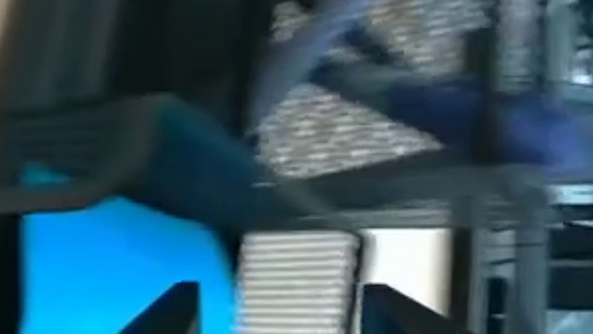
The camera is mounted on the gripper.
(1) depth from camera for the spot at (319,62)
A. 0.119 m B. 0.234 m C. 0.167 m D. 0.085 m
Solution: C.
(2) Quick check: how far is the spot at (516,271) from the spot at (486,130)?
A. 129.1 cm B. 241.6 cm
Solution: B.
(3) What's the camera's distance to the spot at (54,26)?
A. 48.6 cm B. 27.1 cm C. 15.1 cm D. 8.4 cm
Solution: C.
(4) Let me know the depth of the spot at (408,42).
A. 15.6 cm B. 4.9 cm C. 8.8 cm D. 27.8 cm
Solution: A.
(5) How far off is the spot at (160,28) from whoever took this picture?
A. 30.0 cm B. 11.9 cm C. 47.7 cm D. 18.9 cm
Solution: D.
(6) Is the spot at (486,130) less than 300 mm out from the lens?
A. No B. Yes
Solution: B.
